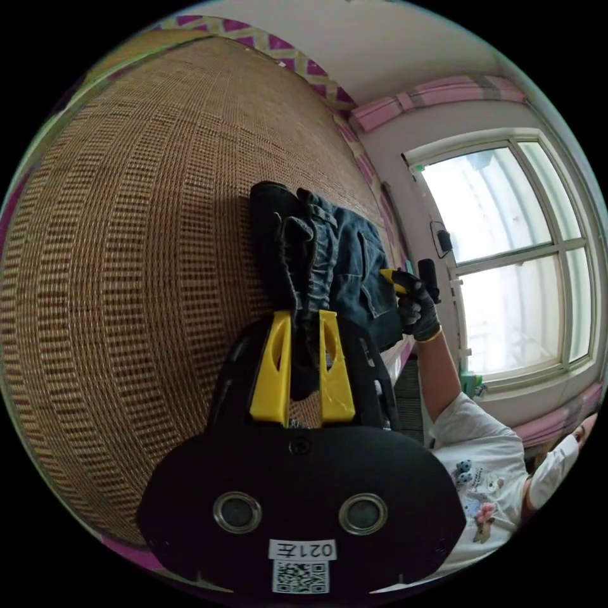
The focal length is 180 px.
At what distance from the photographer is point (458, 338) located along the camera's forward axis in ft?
3.590

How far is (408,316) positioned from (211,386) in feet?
1.162

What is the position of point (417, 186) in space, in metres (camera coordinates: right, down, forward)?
(0.853, -0.949, 1.033)

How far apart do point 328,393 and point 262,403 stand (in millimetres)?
27

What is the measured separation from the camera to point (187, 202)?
0.416 feet

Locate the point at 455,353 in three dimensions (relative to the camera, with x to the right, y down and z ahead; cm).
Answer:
(117.5, 35.1, 111.3)

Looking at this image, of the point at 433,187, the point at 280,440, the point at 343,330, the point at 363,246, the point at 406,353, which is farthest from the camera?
the point at 433,187

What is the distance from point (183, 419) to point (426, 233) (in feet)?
4.991

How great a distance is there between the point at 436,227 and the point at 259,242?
1431mm

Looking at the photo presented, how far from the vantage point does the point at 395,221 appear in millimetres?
1102

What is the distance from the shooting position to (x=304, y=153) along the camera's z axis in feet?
1.012

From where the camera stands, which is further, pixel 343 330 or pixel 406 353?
pixel 406 353

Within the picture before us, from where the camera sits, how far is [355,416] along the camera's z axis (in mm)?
62

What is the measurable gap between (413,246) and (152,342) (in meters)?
1.459

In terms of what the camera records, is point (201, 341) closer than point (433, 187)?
Yes

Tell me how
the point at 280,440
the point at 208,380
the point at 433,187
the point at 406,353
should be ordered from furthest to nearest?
the point at 433,187 → the point at 406,353 → the point at 208,380 → the point at 280,440

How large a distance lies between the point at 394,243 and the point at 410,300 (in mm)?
686

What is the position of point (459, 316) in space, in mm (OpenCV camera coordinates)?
(1165, 52, 1080)

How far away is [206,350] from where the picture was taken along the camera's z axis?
0.429 feet

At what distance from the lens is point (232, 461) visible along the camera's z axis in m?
0.041

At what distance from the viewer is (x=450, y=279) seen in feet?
3.542

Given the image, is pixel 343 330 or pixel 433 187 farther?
pixel 433 187

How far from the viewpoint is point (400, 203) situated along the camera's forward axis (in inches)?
44.36
